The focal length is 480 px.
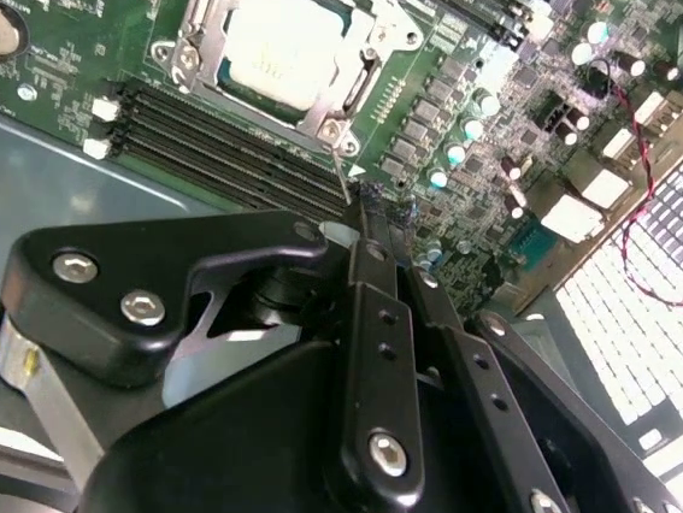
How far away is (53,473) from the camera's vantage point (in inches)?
5.01

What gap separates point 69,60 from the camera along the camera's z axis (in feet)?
0.692

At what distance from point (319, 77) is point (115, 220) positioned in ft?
0.365

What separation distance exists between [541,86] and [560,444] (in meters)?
0.170

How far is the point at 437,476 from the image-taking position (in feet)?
0.235

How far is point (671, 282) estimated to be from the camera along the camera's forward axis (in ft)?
0.580

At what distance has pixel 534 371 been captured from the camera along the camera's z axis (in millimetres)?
104

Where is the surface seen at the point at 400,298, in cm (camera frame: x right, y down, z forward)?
(1.5, 1.0, 11.9)

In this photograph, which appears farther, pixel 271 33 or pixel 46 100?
pixel 46 100

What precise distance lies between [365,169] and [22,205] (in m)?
0.152

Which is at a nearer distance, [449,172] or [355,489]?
[355,489]

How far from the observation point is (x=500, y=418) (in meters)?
0.079

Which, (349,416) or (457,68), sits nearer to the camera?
(349,416)

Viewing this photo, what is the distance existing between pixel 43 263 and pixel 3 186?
0.162m

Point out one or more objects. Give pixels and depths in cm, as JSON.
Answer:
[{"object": "thin metal locking lever", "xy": [340, 174], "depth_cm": 23.2}, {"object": "cpu cover", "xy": [369, 75], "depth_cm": 20.9}]

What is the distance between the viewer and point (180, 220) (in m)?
0.094

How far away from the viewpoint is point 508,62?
0.207m

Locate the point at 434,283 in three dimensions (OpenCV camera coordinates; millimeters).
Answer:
(24, 7, 123)
